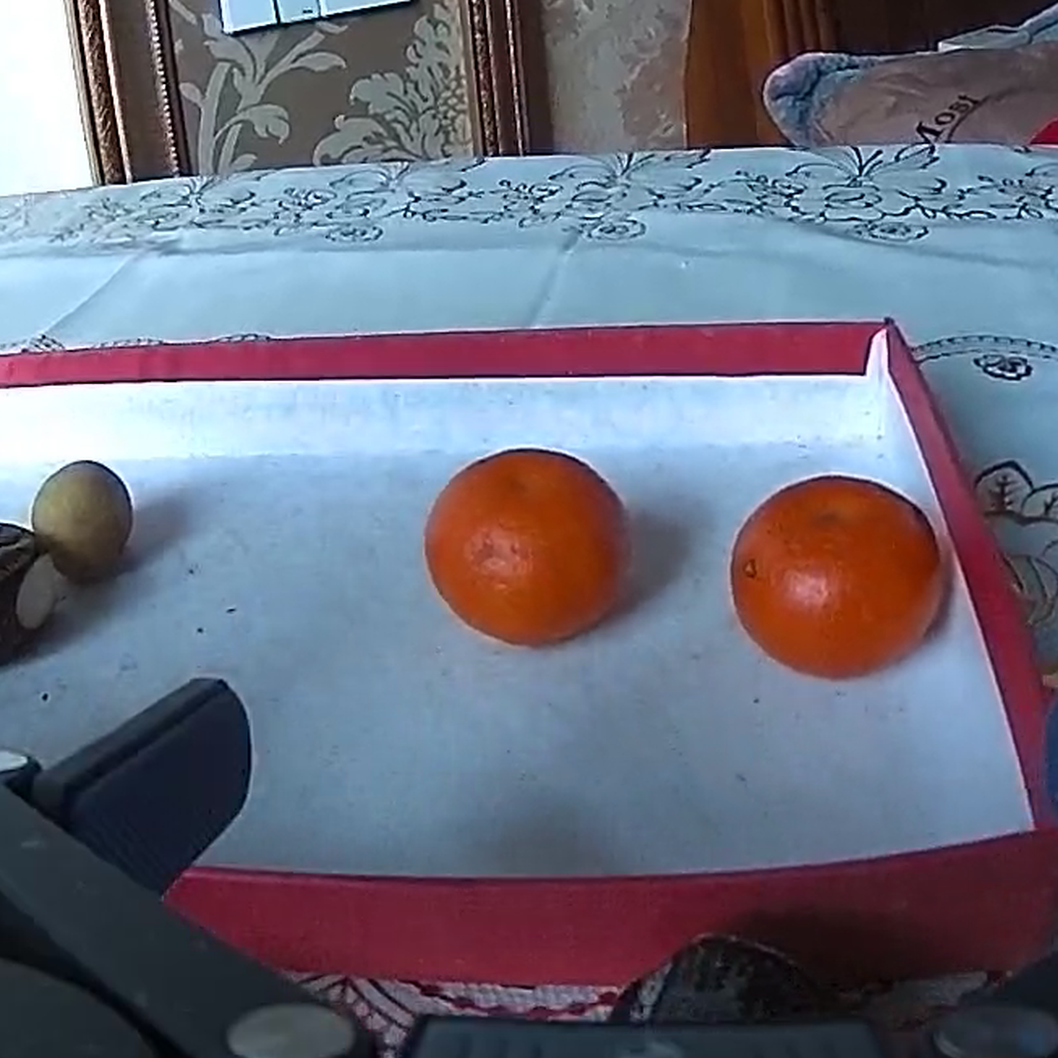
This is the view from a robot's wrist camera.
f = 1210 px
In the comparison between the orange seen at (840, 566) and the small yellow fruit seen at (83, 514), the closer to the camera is the orange.
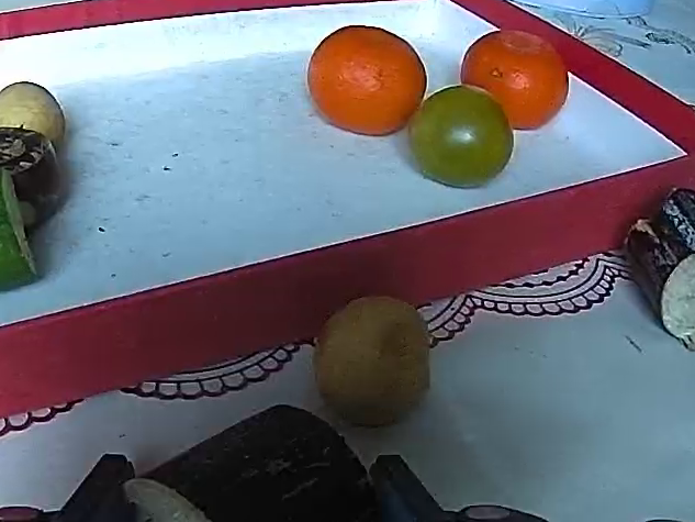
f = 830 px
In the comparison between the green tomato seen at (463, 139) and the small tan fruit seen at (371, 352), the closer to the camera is the small tan fruit.
